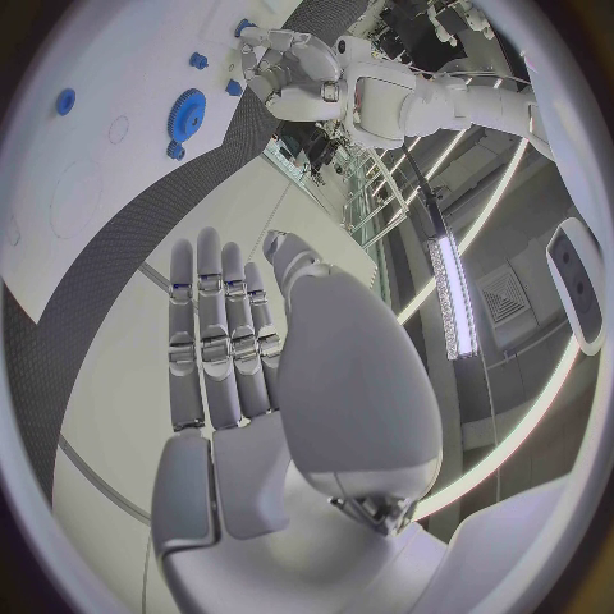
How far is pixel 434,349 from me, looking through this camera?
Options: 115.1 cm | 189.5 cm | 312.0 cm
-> 189.5 cm
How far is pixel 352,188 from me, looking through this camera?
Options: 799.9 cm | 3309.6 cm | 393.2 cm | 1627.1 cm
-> 393.2 cm
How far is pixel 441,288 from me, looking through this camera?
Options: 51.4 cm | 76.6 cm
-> 51.4 cm
